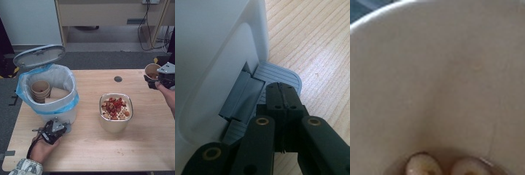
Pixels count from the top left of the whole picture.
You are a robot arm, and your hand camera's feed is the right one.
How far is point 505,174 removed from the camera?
14.1 cm

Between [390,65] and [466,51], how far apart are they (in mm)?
24

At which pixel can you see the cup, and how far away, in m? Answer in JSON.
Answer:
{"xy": [482, 61], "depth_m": 0.114}

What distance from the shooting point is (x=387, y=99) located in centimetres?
10.8

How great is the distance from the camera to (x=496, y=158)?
14.2 cm

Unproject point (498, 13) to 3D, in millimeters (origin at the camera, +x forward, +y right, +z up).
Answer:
(99, 16, 19)

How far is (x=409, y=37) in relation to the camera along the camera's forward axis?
9.8cm

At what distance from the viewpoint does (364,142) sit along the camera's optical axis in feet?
0.34

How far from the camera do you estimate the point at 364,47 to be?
90 mm

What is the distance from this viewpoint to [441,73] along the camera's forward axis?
116 mm

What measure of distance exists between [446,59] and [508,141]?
0.04 m

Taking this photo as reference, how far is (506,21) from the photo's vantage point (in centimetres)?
10.1

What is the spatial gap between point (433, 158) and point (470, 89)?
0.106 ft

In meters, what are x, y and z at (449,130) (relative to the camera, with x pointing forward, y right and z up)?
(0.138, 0.004, -0.016)
